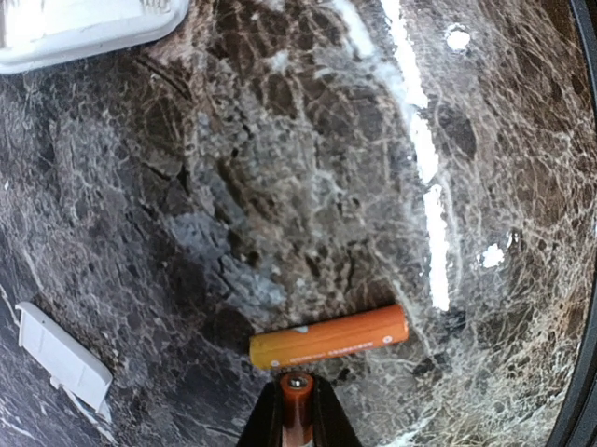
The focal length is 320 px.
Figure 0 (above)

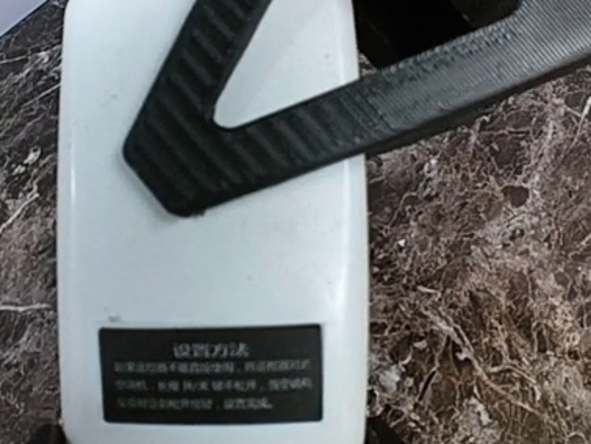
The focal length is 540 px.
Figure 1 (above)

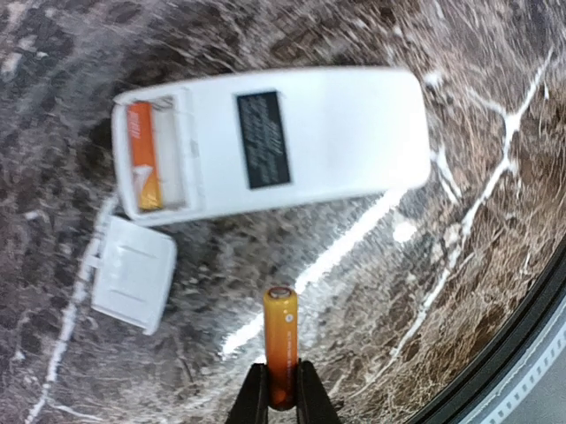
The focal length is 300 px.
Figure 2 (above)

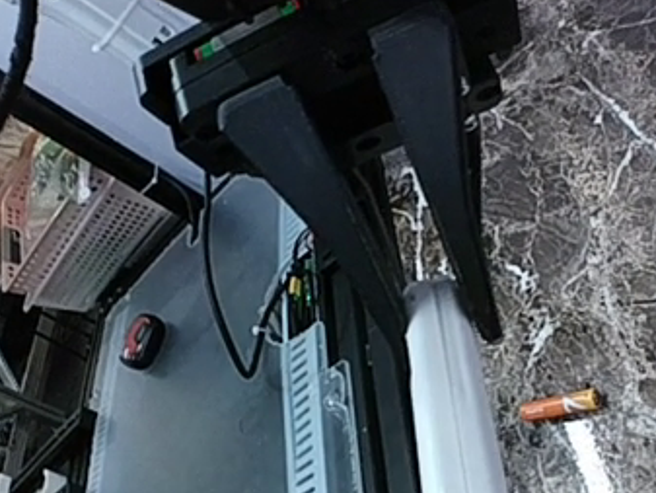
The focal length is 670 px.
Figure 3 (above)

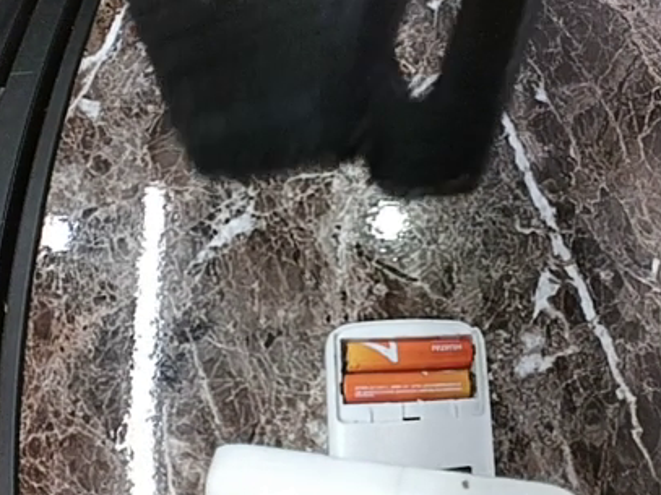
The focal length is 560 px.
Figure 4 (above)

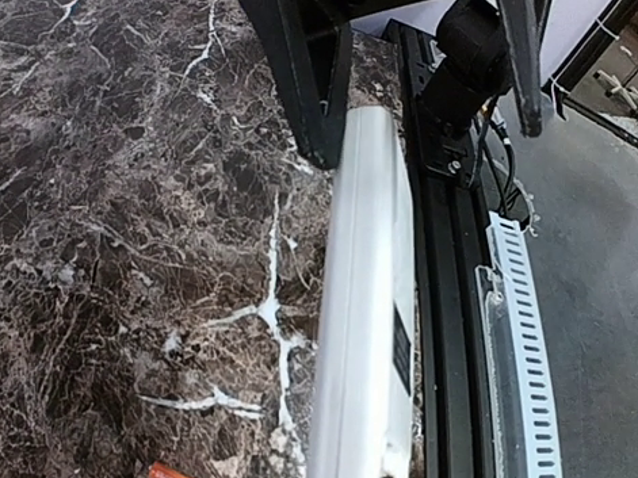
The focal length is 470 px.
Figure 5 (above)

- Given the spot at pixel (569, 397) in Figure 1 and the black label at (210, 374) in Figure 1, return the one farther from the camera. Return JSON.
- {"value": "spot at pixel (569, 397) in Figure 1"}
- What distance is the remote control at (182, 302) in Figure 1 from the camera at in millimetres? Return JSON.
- {"value_mm": 84}
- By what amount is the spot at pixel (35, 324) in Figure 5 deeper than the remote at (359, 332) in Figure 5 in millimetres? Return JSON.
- {"value_mm": 139}
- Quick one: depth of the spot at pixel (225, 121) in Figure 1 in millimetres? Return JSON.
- {"value_mm": 84}
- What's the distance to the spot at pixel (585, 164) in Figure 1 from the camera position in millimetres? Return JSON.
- {"value_mm": 314}
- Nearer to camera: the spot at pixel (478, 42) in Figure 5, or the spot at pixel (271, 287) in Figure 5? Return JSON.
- {"value": "spot at pixel (271, 287) in Figure 5"}
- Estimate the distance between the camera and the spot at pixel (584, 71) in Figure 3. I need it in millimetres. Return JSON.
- {"value_mm": 434}
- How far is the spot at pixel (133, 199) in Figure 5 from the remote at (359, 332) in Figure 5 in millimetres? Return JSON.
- {"value_mm": 257}
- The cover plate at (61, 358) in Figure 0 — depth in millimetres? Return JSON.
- {"value_mm": 100}
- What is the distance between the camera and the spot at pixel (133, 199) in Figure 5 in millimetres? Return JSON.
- {"value_mm": 309}
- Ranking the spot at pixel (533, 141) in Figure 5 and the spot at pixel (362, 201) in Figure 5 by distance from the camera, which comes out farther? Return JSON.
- {"value": "spot at pixel (533, 141) in Figure 5"}
